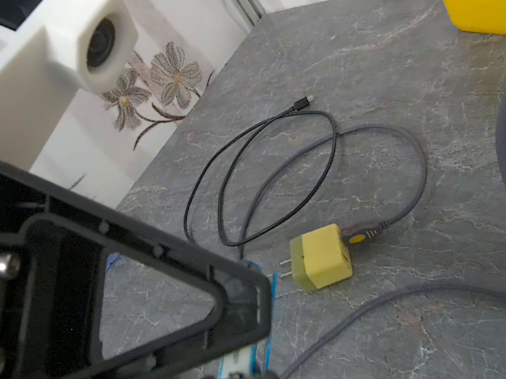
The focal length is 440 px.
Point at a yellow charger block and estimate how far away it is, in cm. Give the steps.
Position in the image: (316, 252)
Edge pixels: (291, 268), (346, 249)
Apparent span = sqrt((346 - 291)^2 + (268 - 249)^2) = 58 px
Physical span: about 4.7 cm
Depth = focal length * physical span / apparent span = 440 * 4.7 / 58 = 35.7 cm
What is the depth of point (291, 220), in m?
0.451
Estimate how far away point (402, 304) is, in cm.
32.7
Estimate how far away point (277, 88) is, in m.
0.636
